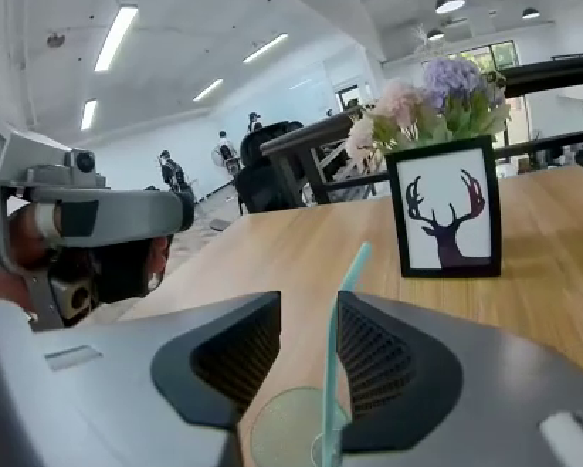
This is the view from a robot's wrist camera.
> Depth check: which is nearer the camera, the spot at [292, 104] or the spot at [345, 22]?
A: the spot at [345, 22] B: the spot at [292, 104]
A: the spot at [345, 22]
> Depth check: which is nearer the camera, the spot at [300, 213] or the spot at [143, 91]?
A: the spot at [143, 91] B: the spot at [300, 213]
B: the spot at [300, 213]
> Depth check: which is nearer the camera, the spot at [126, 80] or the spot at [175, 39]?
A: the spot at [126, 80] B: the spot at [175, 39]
B: the spot at [175, 39]
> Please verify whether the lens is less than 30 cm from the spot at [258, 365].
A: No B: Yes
B: Yes
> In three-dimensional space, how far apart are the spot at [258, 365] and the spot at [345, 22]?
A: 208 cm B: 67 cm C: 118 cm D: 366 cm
D: 366 cm
